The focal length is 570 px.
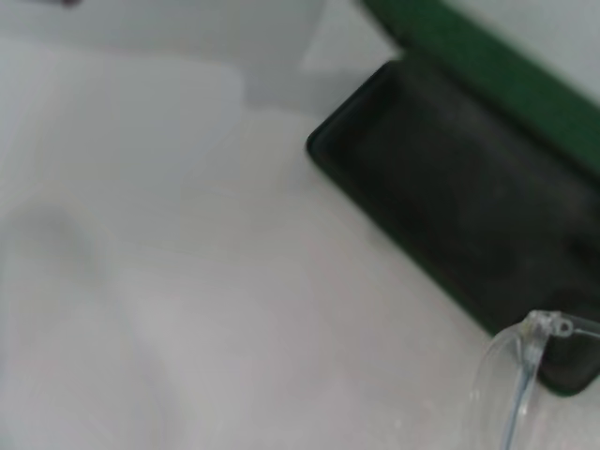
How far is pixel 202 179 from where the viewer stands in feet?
0.962

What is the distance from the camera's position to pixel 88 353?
28.3 centimetres

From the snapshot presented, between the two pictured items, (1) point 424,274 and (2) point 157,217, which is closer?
(1) point 424,274

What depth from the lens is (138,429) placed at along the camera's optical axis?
26.3cm

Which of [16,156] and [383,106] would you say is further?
[16,156]

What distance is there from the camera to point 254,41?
308 millimetres

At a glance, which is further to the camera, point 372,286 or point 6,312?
point 6,312

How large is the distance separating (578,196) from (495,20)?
0.320ft

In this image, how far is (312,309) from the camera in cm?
25.7

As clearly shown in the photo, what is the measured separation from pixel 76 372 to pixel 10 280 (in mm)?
72

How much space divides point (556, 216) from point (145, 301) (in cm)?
19.2

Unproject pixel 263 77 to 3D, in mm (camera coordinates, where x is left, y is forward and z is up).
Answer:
(22, 300, 79)

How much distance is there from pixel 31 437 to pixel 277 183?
172 millimetres

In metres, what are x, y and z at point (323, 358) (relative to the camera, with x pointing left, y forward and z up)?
(-0.008, 0.249, -0.058)

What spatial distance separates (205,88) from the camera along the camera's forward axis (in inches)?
12.16

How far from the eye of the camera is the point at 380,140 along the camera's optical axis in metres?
0.267

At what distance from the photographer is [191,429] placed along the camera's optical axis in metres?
0.256
